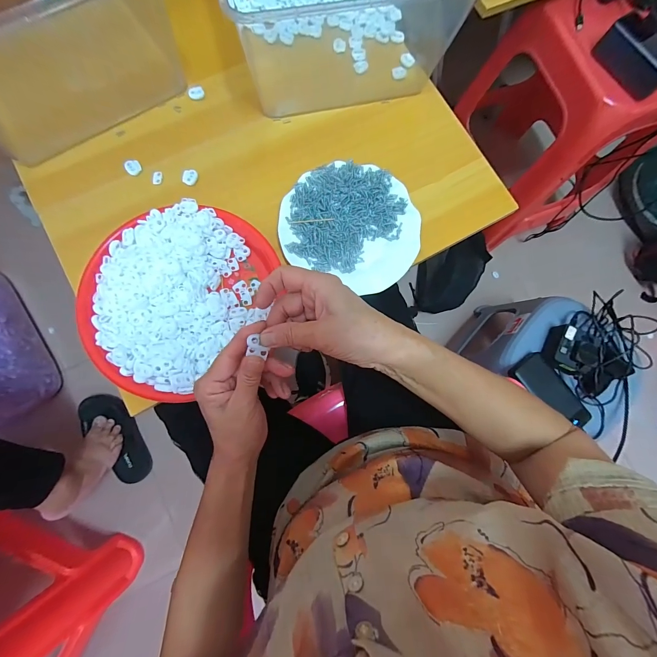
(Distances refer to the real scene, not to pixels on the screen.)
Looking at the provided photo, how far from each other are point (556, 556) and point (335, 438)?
392 millimetres

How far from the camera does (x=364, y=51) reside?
0.470 metres

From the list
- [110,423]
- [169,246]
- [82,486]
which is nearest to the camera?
[169,246]

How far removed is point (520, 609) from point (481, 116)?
4.129 ft

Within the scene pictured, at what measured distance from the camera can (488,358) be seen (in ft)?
2.142

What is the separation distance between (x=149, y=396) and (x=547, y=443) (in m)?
0.414

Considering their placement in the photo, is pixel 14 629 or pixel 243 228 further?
pixel 14 629

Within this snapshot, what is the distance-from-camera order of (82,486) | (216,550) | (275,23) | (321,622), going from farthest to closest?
(82,486), (275,23), (216,550), (321,622)

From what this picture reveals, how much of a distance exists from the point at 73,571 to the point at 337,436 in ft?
2.005

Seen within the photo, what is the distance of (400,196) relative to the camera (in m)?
0.420

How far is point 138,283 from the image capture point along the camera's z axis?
1.173 feet

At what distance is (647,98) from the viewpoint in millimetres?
516

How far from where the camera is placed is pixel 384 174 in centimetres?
42.1

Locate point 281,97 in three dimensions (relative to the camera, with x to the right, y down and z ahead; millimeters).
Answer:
(-68, -335, 450)

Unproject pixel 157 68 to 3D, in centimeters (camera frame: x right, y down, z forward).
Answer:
(-22.9, -34.8, 41.5)

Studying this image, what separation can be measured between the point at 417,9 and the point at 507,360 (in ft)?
1.997

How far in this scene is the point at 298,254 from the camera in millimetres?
400

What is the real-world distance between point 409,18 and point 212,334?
556 millimetres

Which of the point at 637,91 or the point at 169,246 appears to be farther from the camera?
the point at 637,91

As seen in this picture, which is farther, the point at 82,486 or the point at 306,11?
the point at 82,486

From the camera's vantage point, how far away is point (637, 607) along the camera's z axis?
0.491 feet

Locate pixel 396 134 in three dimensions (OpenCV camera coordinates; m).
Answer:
(0.103, -0.292, 0.467)

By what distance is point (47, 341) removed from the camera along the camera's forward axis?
0.810m
